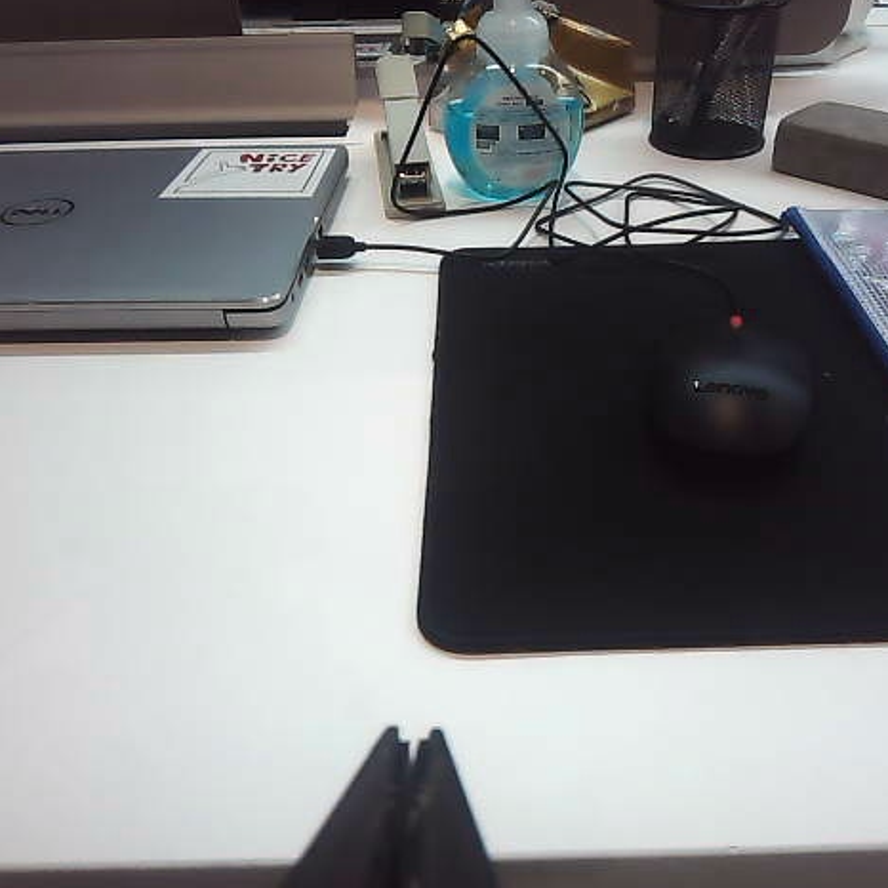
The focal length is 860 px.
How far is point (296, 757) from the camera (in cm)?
23.4
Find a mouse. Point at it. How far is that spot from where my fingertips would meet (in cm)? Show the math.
Where the fingertips would meet: at (415, 765), depth ≈ 9.6 cm
Mouse: at (734, 383), depth ≈ 32.3 cm
Ahead = object depth - fingertip depth = 32.3 - 9.6 = 22.7 cm
Right of the fingertips ≈ 9.7 cm
Down from the fingertips ≈ -5.4 cm
Total distance = sqrt(ahead^2 + right^2 + down^2) = sqrt(22.7^2 + 9.7^2 + (-5.4)^2) = 25.3 cm
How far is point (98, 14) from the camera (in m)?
0.728
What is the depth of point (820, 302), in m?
0.427
